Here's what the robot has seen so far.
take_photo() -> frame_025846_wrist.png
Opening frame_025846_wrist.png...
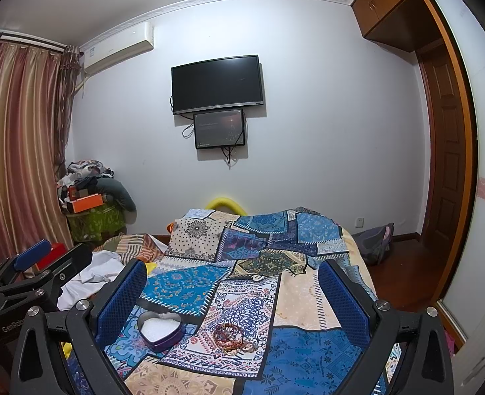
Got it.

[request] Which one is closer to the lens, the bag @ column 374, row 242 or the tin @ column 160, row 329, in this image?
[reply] The tin.
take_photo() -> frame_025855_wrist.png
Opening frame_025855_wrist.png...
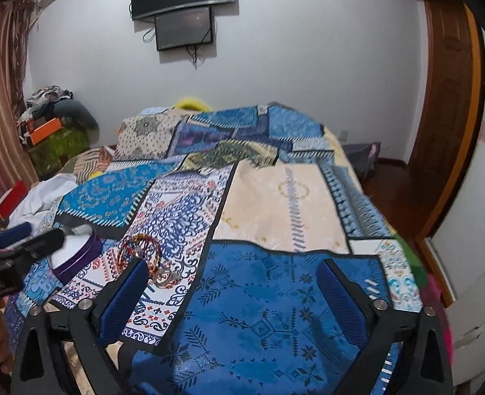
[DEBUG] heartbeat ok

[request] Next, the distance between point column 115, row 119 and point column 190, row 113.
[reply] 1.11m.
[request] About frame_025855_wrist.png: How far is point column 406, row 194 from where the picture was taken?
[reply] 1.34m.
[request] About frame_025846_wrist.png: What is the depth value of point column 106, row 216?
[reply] 1.49m.
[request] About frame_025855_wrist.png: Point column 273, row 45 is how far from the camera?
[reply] 1.13m.
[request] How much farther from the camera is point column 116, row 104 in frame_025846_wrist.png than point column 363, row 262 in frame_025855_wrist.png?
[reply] 1.38m.
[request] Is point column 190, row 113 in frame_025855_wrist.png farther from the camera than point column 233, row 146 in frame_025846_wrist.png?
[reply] No.
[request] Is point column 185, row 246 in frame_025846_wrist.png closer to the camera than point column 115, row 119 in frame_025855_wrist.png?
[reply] Yes.
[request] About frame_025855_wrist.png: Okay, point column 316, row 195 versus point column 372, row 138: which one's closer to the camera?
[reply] Point column 316, row 195.
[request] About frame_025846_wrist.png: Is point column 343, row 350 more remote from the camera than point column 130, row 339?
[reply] No.
